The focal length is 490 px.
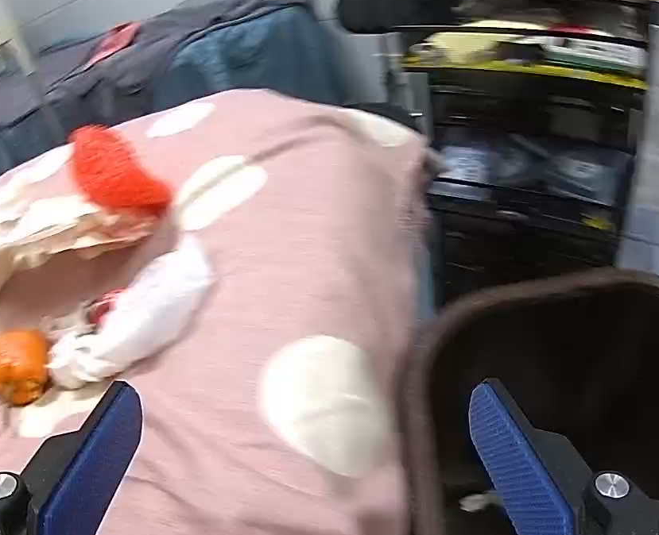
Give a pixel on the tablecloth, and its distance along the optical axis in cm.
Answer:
(226, 422), 19.3 cm

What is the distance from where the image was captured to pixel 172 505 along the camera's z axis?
16.4cm

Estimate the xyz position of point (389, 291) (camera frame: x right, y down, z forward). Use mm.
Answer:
(37, 15, 300)

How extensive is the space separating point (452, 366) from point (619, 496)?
0.236 meters

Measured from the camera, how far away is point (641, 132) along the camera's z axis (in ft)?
1.950

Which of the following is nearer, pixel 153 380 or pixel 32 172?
pixel 153 380

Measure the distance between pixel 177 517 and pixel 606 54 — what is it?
2.023 feet

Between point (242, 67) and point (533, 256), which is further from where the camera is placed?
point (242, 67)

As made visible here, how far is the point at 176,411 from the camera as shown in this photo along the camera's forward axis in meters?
0.202

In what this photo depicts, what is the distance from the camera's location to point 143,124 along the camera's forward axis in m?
0.508

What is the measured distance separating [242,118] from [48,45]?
2492 mm

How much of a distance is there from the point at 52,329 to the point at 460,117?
0.691 m

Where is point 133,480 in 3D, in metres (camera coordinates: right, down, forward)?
(-0.080, 0.089, 0.177)

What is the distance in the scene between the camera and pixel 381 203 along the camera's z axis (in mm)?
355

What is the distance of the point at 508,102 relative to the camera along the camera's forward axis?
2.321ft

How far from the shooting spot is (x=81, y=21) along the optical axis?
73.61 inches

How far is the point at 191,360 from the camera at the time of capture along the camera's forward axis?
9.15 inches

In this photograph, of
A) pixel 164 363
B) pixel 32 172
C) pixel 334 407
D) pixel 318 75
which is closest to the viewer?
pixel 334 407
